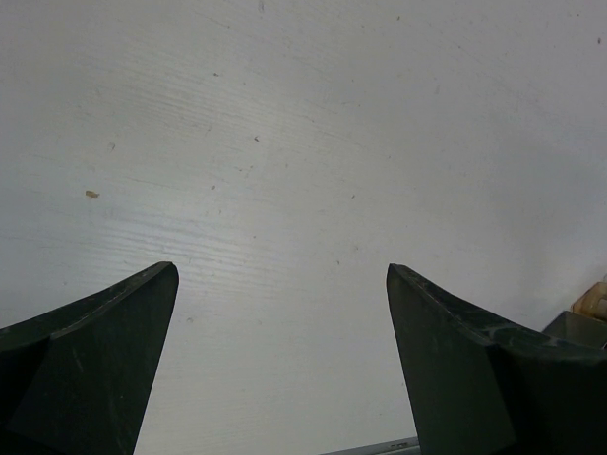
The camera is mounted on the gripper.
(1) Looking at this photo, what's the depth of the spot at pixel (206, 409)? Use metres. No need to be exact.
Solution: 0.29 metres.
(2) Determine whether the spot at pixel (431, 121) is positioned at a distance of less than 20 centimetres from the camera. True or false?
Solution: False.
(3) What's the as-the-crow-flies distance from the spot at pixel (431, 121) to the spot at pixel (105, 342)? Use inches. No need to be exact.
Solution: 12 inches.
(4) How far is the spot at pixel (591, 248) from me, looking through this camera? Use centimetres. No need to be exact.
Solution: 55 centimetres.
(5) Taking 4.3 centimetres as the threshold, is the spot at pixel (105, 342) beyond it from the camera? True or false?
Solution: True.
